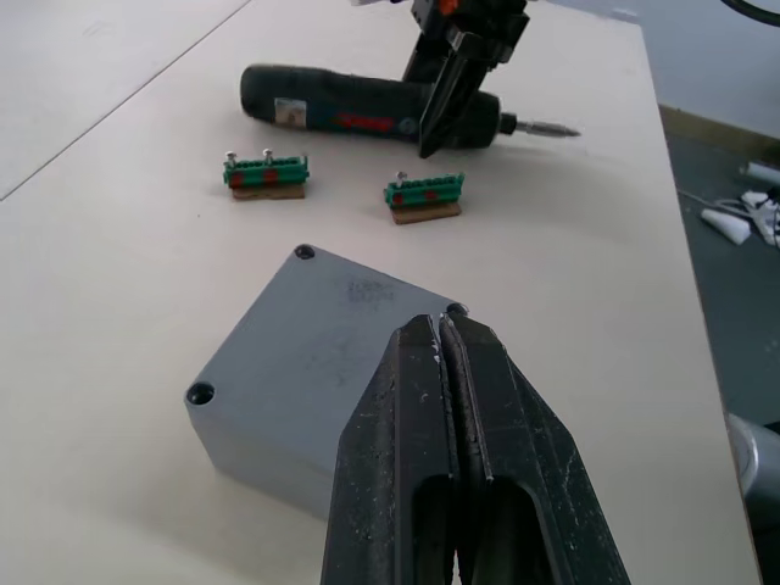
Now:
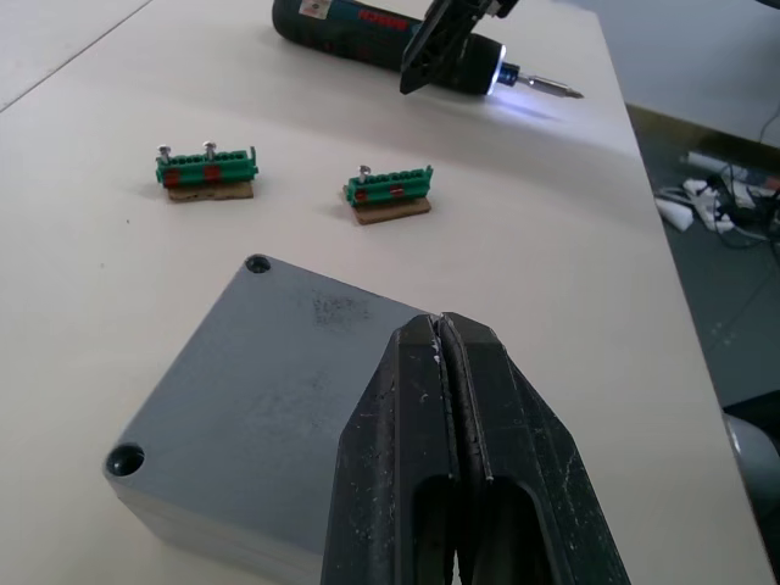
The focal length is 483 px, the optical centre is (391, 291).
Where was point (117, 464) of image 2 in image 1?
[194, 397]
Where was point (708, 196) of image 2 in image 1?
[768, 210]
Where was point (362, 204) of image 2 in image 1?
[399, 206]
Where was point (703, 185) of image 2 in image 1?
[764, 198]
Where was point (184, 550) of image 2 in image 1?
[236, 480]
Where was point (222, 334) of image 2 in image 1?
[275, 306]
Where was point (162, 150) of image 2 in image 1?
[229, 156]
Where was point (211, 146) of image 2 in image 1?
[270, 153]
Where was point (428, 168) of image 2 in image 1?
[460, 175]
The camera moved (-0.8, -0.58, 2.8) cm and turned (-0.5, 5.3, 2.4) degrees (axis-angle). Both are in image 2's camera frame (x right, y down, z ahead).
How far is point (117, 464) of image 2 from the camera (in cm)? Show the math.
Match in image 1: (194, 397)
Lens distortion: small
Corrected for the turn = (194, 397) rotated by (0.5, -5.3, -2.4) degrees = (145, 407)
Parallax in y = 407 - 464 = -57 px
Pixels from centre = 407 - 291 = 116 px
Depth = (focal length * move down - pixels from centre * move ahead) / parallax = (483 * (-0.58) - 116 * 2.8) / (-57) = (-280.14 - 324.8) / (-57) = -604.94 / (-57) = 10.6 cm
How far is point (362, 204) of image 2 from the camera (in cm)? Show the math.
Match in image 1: (399, 206)
Lens distortion: small
Corrected for the turn = (399, 206) rotated by (0.5, -5.3, -2.4) degrees = (351, 202)
Parallax in x = 351 - 362 = -11 px
Pixels from centre = 351 - 391 = -40 px
Depth = (focal length * move right - pixels from centre * move ahead) / parallax = (483 * (-0.8) - (-40) * 2.8) / (-11) = (-386.4 - (-112)) / (-11) = -274.4 / (-11) = 24.9 cm
